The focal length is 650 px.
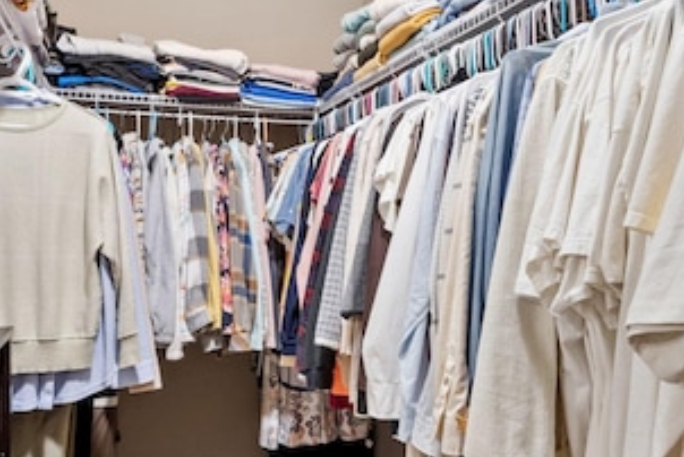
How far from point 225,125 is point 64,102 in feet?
3.61

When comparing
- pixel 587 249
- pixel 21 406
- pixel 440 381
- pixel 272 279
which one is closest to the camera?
pixel 587 249

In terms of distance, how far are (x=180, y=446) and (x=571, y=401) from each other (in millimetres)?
2259

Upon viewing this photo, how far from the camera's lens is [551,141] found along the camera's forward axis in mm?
1039

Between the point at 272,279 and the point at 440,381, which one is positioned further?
the point at 272,279

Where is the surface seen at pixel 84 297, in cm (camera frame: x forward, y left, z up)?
(177, 68, -18)

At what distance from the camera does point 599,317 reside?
0.96 m

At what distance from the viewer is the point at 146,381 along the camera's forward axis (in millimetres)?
1934

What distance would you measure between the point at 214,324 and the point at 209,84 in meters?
0.97

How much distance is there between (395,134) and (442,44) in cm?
44

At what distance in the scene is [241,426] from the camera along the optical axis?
2998mm

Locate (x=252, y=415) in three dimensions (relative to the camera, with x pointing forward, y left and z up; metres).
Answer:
(3.02, 0.41, -0.86)

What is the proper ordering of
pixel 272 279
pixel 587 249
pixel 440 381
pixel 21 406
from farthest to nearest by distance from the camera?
pixel 272 279 → pixel 21 406 → pixel 440 381 → pixel 587 249

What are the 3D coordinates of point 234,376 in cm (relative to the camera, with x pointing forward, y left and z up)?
(300, 49, -68)

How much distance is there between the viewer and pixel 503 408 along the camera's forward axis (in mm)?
1039

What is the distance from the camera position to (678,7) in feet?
2.91

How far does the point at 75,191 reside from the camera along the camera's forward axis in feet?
5.85

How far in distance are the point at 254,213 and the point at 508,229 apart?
1.55 metres

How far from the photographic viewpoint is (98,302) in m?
1.81

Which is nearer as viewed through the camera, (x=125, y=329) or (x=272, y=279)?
(x=125, y=329)

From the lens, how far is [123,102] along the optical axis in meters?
2.58

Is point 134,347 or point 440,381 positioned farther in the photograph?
point 134,347

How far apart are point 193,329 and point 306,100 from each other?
1.11 metres
